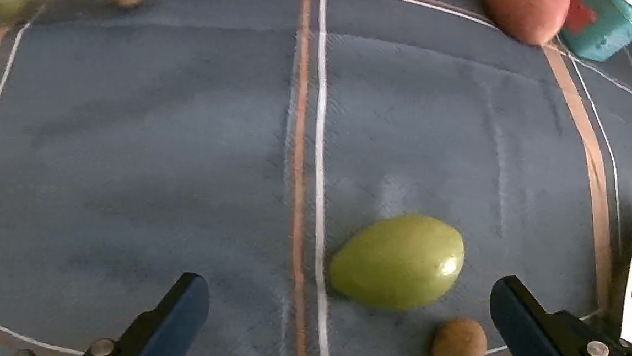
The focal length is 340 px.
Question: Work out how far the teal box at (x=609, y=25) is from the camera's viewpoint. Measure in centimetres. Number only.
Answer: 21.9

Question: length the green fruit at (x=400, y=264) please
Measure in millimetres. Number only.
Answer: 51

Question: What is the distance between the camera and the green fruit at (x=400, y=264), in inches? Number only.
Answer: 4.6

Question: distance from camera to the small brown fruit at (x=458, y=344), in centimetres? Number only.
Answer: 12.4

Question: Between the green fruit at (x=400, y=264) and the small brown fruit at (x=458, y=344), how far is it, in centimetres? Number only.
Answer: 4.9

